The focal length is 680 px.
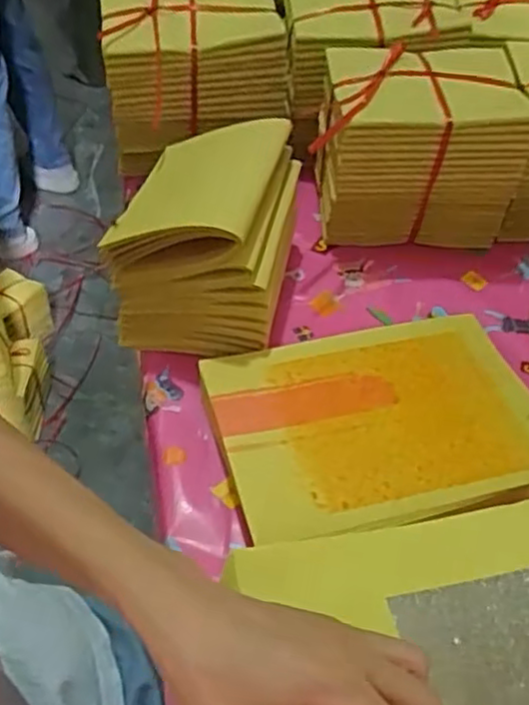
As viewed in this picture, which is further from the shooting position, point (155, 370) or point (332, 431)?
point (155, 370)

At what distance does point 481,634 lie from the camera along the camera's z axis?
1.116ft

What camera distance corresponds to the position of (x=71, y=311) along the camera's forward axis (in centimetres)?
161.7

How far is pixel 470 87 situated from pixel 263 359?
0.968 ft

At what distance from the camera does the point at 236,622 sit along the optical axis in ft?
0.915

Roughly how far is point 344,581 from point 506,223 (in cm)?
41.0

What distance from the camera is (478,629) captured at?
13.44 inches

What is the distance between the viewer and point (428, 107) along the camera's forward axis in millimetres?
542

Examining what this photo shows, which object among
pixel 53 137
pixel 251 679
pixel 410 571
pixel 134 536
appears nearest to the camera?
pixel 251 679

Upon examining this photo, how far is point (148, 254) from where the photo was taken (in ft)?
1.619

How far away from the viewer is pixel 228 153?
564 mm

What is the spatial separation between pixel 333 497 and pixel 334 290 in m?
0.223

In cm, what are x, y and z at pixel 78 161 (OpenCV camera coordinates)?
(-54.3, -55.0, 203.5)

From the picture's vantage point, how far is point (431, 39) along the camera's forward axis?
62.7cm

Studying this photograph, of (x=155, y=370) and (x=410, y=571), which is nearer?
(x=410, y=571)

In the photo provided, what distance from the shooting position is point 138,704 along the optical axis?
1.707 ft

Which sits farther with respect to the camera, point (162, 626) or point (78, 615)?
point (78, 615)

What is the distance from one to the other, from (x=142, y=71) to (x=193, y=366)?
267 mm

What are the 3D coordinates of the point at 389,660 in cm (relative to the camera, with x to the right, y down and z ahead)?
(5.6, 13.8, 29.1)

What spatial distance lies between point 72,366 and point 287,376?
102.6cm

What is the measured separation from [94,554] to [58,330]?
1373 millimetres

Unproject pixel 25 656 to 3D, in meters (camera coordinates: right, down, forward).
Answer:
(-0.183, 0.232, 0.495)

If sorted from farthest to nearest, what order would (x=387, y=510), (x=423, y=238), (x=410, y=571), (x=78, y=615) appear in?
1. (x=423, y=238)
2. (x=78, y=615)
3. (x=387, y=510)
4. (x=410, y=571)
